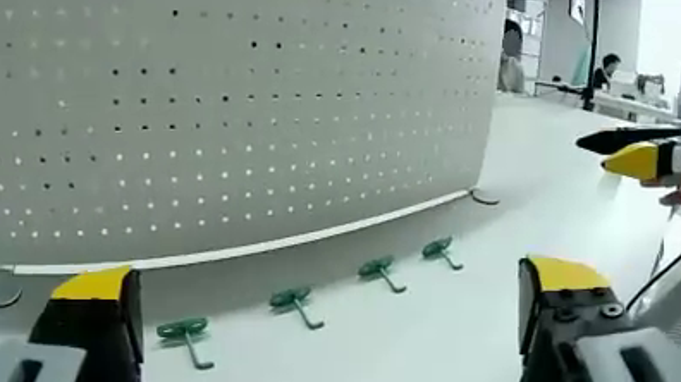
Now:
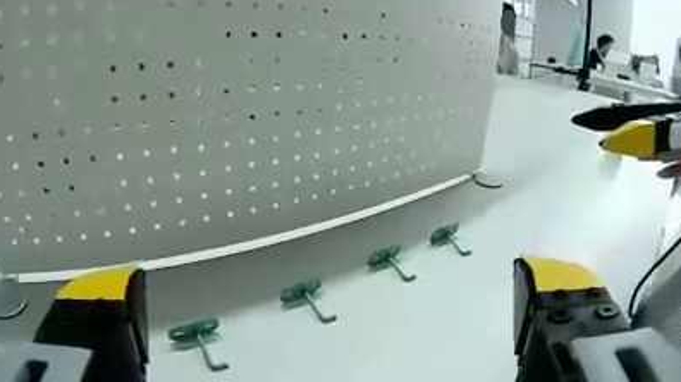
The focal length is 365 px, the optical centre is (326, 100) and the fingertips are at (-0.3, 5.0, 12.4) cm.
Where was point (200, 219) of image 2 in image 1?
[195, 222]
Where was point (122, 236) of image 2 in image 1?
[119, 235]
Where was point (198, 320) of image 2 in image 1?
[187, 319]
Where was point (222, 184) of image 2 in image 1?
[219, 190]
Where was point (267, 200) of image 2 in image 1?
[262, 207]
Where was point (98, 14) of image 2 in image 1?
[104, 19]
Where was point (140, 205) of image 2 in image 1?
[137, 206]
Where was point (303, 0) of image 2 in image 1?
[304, 13]
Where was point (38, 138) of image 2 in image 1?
[41, 135]
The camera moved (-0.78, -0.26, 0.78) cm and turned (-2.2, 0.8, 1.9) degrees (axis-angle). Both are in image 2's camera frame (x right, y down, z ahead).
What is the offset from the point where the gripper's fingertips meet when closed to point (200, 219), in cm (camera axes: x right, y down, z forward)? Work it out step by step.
Same point in image 1: (195, 222)
Lens distortion: too large to triangulate
Estimated depth ≈ 33.5 cm
Right of the camera ≈ -12.6 cm
Down from the camera ≈ 11.9 cm
Offset = (right, down, depth) - fingertips = (-12.6, 11.9, 33.5) - (-0.3, 5.0, 12.4) = (-12.3, 6.9, 21.1) cm
Between the fingers? no
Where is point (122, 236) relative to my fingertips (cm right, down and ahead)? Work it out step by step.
Same point in image 1: (119, 235)
Lens distortion: too large to triangulate
Estimated depth ≈ 29.3 cm
Right of the camera ≈ -19.6 cm
Down from the camera ≈ 13.1 cm
Offset = (right, down, depth) - fingertips = (-19.6, 13.1, 29.3) - (-0.3, 5.0, 12.4) = (-19.3, 8.1, 16.9) cm
Between the fingers? no
